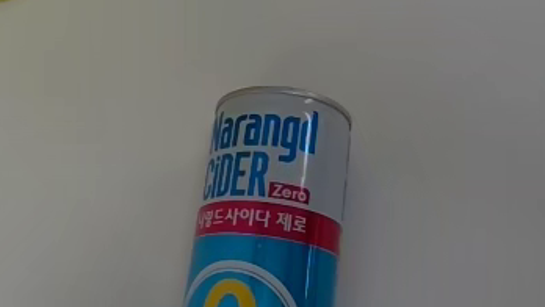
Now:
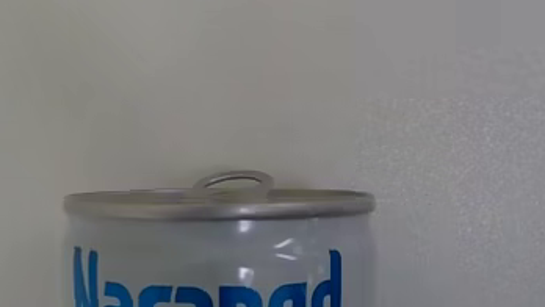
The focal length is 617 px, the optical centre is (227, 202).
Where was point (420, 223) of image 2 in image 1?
[392, 168]
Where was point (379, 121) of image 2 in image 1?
[369, 119]
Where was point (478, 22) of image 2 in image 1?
[419, 71]
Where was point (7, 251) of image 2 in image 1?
[170, 188]
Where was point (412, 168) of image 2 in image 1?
[387, 141]
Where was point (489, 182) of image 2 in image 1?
[428, 146]
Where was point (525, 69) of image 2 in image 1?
[444, 91]
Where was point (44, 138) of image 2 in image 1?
[194, 133]
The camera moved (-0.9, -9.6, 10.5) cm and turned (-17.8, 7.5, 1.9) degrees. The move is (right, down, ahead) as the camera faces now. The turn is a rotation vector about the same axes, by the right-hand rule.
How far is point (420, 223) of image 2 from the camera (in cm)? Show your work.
Match in image 1: (392, 168)
Lens distortion: small
Corrected for the turn = (392, 168) rotated by (17.8, -7.5, -1.9) degrees = (311, -35)
Shift in y = -35 - 223 = -258 px
Pixels from centre = -35 - 202 = -237 px
Depth = (focal length * move down - pixels from centre * move ahead) / shift = (617 * (-9.6) - (-237) * 10.5) / (-258) = (-5923.2 - (-2488.5)) / (-258) = -3434.7 / (-258) = 13.3 cm
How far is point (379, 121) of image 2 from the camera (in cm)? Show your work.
Match in image 1: (369, 119)
Lens distortion: small
Corrected for the turn = (369, 119) rotated by (17.8, -7.5, -1.9) degrees = (289, -91)
Shift in y = -91 - 121 = -212 px
Pixels from centre = -91 - 202 = -293 px
Depth = (focal length * move down - pixels from centre * move ahead) / shift = (617 * (-9.6) - (-293) * 10.5) / (-212) = (-5923.2 - (-3076.5)) / (-212) = -2846.7 / (-212) = 13.4 cm
